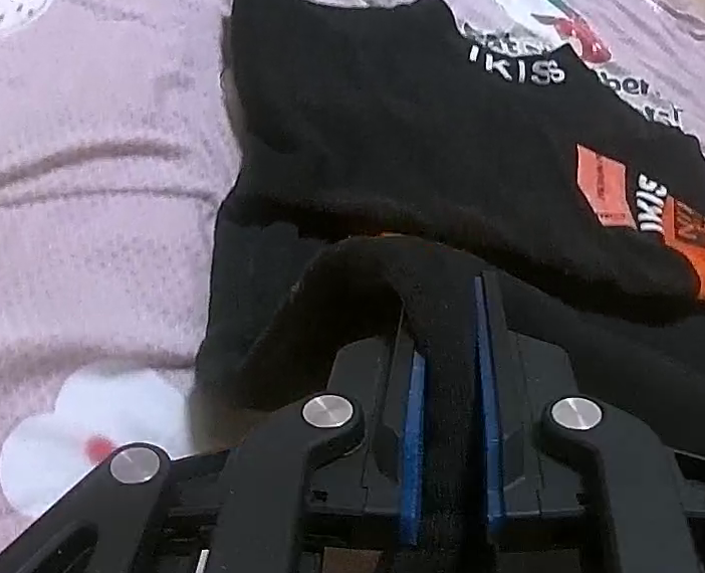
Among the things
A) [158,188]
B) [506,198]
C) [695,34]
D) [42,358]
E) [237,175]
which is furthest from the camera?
[695,34]

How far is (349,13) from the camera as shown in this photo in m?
0.372

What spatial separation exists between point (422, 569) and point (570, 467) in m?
0.029

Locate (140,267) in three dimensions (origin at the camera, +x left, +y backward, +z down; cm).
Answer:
(8.2, -22.9, -0.4)

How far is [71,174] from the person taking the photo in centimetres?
23.5

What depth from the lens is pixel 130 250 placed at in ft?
0.756

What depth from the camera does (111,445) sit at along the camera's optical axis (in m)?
0.187

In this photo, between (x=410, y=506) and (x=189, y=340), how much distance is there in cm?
16.5

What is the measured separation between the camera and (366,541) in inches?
2.87

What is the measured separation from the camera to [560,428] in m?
0.076

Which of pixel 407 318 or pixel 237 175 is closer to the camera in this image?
pixel 407 318

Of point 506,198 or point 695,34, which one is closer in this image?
point 506,198

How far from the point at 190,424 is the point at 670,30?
29.58 inches

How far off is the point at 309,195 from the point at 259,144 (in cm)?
3.5

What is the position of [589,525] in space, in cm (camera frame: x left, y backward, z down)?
(-2.6, -6.6, 3.0)

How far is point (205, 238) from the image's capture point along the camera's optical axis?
253 mm

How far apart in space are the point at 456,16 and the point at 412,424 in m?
0.445

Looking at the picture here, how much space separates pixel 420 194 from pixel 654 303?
159mm

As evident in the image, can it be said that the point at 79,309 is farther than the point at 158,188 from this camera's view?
No

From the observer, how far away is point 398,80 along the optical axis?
0.352 m

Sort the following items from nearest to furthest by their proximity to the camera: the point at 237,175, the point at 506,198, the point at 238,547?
the point at 238,547, the point at 237,175, the point at 506,198

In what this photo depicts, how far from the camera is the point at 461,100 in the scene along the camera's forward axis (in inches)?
14.79

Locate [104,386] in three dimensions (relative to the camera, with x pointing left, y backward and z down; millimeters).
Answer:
(84, -197, 37)
